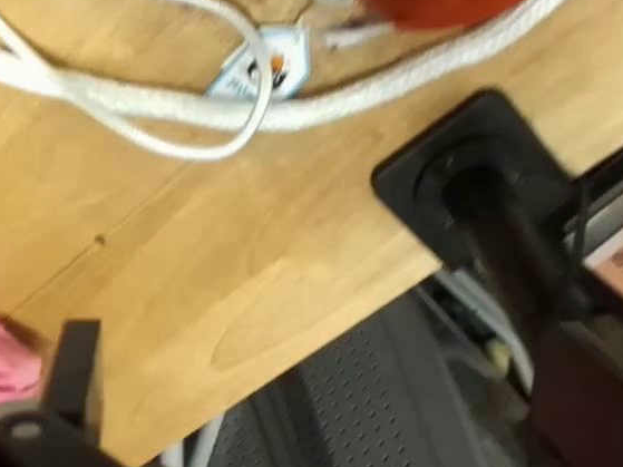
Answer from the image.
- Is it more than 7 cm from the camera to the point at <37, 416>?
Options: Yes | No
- Yes
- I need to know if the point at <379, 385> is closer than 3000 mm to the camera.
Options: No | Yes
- Yes
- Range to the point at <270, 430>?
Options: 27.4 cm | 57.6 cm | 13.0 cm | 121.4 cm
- 121.4 cm
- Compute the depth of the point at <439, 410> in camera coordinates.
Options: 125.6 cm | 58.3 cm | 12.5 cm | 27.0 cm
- 125.6 cm
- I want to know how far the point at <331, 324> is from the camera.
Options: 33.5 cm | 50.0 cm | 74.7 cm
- 50.0 cm
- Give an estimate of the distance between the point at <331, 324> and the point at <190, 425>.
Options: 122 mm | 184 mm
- 122 mm
